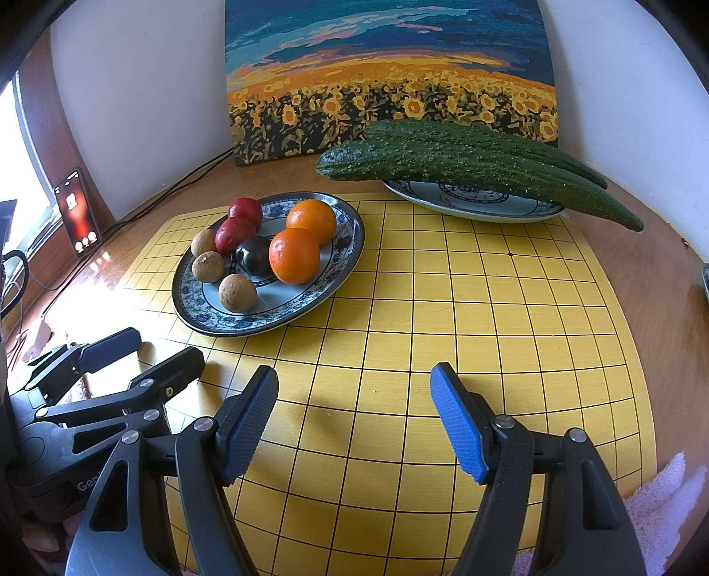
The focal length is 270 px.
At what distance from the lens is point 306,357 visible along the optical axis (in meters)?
0.14

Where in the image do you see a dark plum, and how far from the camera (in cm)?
[254, 255], 16.2 cm

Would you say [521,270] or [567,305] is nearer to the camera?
[567,305]

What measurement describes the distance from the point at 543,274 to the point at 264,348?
18.5 cm

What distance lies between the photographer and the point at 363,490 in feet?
0.31

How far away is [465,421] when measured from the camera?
0.245 ft

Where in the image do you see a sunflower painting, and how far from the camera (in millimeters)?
(390,80), 272 millimeters

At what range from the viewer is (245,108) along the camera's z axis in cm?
31.3

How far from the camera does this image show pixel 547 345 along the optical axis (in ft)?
0.40

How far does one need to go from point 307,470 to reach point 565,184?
0.768 feet

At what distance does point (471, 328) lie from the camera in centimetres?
13.8

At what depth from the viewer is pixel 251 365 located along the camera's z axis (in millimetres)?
140

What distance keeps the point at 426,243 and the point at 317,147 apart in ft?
0.83

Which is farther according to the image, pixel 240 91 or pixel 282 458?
pixel 240 91

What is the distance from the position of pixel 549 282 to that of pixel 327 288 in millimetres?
146

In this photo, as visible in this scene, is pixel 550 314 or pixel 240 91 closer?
pixel 550 314

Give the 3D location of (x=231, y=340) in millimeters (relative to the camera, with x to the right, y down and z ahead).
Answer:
(-76, 26, 153)

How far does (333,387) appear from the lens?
0.419 ft

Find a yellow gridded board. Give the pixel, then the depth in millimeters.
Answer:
(443,310), 148 millimeters

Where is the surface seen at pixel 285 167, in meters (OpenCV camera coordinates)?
(-0.096, -0.177, 0.331)

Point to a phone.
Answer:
(78, 213)

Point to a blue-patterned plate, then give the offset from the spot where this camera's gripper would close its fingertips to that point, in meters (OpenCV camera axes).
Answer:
[266,327], offset (-0.048, -0.021, 0.007)
